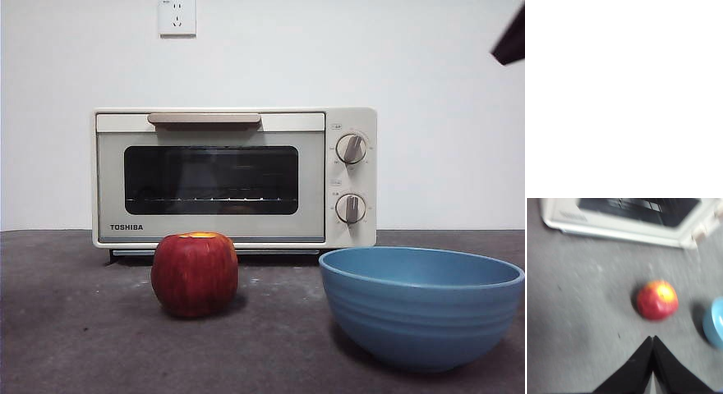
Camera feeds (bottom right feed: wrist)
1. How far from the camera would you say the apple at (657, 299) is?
About 0.321 metres
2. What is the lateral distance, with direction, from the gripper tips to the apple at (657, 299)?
0.007 metres to the right
